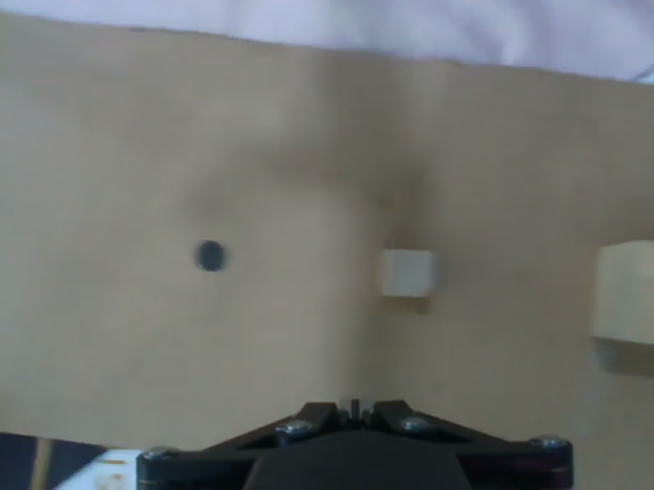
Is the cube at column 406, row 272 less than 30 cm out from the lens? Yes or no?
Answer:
No
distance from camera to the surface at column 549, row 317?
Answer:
The camera is 41.4 cm from the surface at column 549, row 317.
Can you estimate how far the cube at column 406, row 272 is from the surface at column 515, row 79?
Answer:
I get 16.4 cm.
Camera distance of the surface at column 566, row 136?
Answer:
About 42.5 cm.
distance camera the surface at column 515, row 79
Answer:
Depth: 43.1 cm.
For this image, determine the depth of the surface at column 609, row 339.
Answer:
About 41.0 cm from the camera.
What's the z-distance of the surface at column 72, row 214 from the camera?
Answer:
Looks like 44.0 cm.
